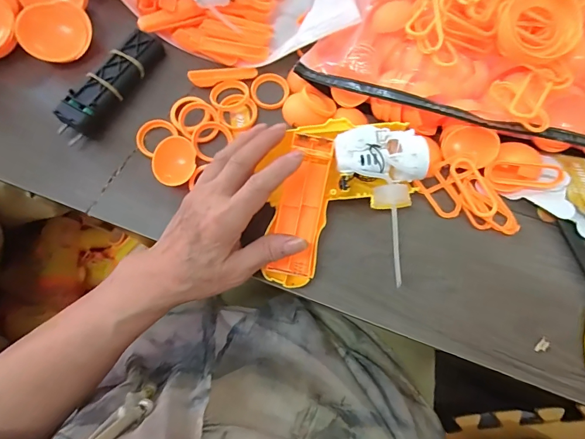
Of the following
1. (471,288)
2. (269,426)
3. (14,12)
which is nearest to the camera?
(269,426)

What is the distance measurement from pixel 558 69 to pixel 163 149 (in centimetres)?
32.9

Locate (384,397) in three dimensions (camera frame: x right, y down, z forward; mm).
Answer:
(81, 158, 325)

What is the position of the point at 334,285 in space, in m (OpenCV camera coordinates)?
(0.034, 0.054, 0.297)

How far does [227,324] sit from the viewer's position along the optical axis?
35.9 centimetres

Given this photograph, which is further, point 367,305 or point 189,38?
point 189,38

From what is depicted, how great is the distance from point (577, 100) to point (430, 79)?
0.401 ft

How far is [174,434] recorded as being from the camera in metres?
0.204

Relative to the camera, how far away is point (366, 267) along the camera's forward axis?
0.989ft

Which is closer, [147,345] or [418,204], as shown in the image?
[418,204]

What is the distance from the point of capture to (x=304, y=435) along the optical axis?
273 millimetres

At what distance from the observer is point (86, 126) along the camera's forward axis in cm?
30.8

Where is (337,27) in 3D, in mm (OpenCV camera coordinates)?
(39, -166, 317)

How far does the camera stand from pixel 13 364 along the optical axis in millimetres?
255

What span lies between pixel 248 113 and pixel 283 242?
0.466 feet

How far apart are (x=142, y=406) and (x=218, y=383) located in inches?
2.18

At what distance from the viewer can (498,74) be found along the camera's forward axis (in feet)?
1.069

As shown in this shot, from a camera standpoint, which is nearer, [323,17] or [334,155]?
[334,155]

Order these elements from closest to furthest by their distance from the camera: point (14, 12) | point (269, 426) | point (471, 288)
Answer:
point (269, 426)
point (471, 288)
point (14, 12)

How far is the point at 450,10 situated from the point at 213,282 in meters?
0.296

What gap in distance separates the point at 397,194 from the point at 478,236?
84 millimetres

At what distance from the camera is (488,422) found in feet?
1.673

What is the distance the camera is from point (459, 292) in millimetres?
298
